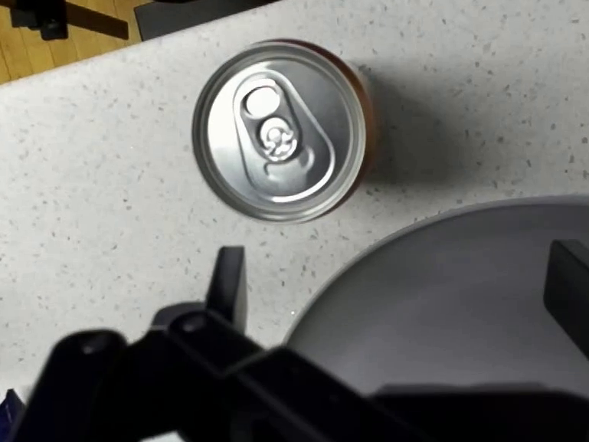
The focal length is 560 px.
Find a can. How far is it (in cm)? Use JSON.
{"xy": [284, 113], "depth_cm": 16.5}
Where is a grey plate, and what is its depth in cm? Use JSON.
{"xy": [427, 316], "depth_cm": 27.0}
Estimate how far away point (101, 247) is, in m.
0.303
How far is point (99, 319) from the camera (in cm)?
31.1
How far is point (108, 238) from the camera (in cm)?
30.1
